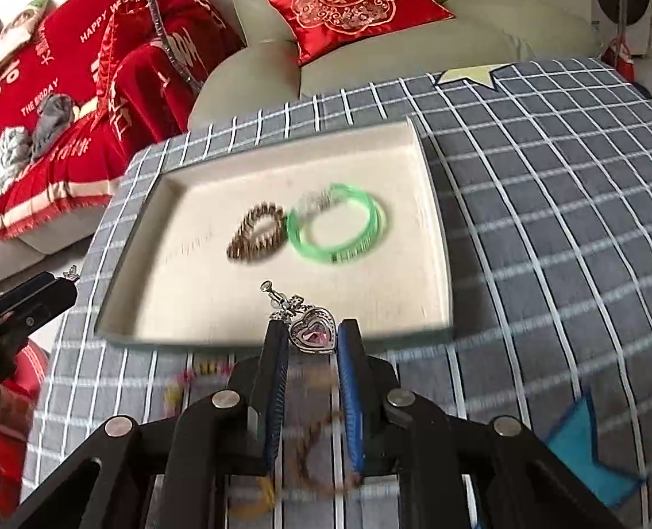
Which of these two is further from the camera: the pink stone located at [311, 331], the cream tray located at [147, 219]? Tell me briefly. Answer: The cream tray is more distant.
Is the distance from the camera to pixel [130, 124] smaller than the distance from the camera to pixel [428, 221]? (Y/N) Answer: N
Need the farther of pixel [575, 321] and pixel [449, 255] from the camera. Tell me briefly. Answer: Pixel [449, 255] is more distant.
How far from the camera would you say pixel [237, 493] is (centimetres)? Tell me briefly. Answer: Its depth is about 19.4 cm.
What's the depth to pixel [275, 236] (centimetres)? Tell me briefly. Answer: Maybe 29.5 cm.
Pixel [552, 398] is how far from the camera (centimetres)? Tell me briefly. Answer: Roughly 17.5 cm from the viewpoint.
